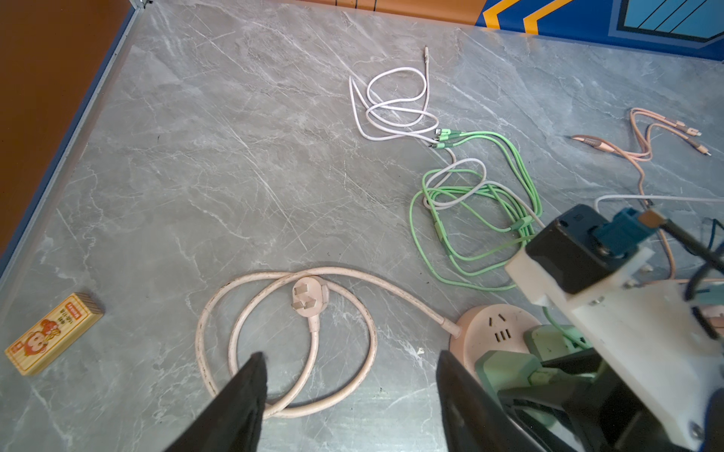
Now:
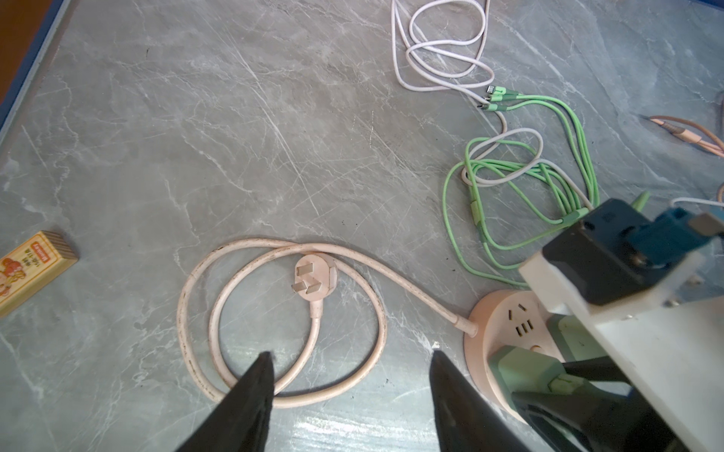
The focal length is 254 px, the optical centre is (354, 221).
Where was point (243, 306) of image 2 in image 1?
[247, 337]
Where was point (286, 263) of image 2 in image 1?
[282, 294]
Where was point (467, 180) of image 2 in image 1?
[428, 205]
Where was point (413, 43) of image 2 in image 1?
[371, 104]
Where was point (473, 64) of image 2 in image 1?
[421, 115]
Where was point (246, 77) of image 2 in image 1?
[239, 148]
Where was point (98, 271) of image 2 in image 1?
[121, 322]
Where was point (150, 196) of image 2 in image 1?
[164, 253]
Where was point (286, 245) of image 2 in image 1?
[283, 275]
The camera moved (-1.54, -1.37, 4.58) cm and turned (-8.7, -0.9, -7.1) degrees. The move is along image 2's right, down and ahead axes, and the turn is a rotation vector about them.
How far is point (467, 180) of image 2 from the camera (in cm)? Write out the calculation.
In image 1: (428, 205)
Lens distortion: small
Corrected for the turn = (428, 205) rotated by (8.7, 0.9, 7.1) degrees = (438, 175)
Shift in x = 438 − 467 = -29 px
Pixels from centre = 438 − 354 = 84 px
Depth = (focal length × move right − pixels from centre × move ahead) ÷ shift = (254 × (-1.54) − 84 × 4.58) ÷ (-29) = (-391.16 − 384.72) ÷ (-29) = -775.88 ÷ (-29) = 26.8 cm
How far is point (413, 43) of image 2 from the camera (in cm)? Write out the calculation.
In image 1: (371, 104)
Lens distortion: small, but non-square pixels can throw off triangulation
Estimated depth ≈ 29.9 cm
